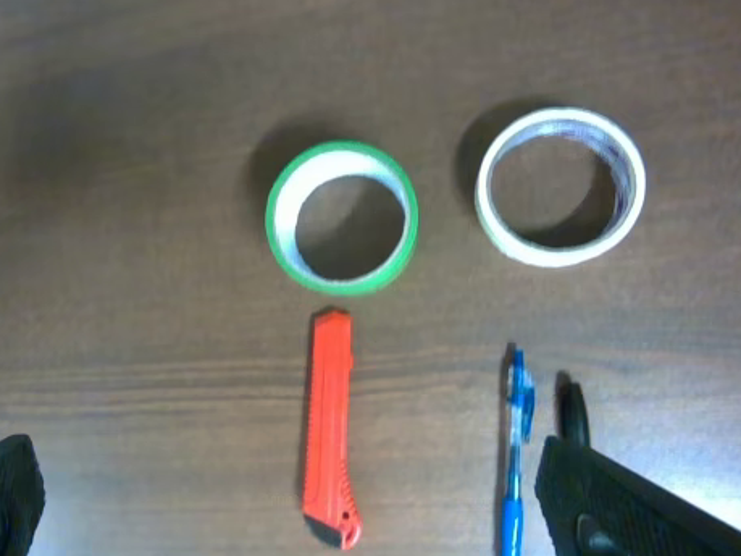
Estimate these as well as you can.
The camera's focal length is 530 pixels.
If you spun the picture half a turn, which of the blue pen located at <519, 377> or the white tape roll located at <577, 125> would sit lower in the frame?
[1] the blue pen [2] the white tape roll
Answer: [2]
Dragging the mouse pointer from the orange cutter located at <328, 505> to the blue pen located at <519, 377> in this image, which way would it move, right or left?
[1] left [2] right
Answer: [2]
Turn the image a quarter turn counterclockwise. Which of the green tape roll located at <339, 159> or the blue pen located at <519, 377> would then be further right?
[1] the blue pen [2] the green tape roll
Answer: [1]
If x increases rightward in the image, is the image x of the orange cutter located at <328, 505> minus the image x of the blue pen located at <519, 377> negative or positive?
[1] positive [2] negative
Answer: [2]
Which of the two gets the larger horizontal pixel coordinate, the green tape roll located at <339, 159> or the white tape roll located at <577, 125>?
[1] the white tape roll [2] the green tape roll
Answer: [1]
